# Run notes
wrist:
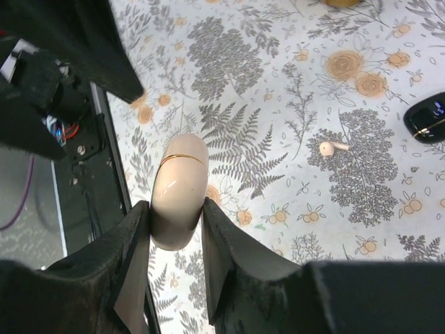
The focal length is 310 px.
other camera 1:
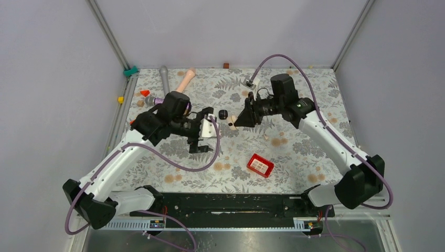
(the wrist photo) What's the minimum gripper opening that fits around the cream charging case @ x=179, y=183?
2.2cm.

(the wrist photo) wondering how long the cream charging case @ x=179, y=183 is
5.5cm.

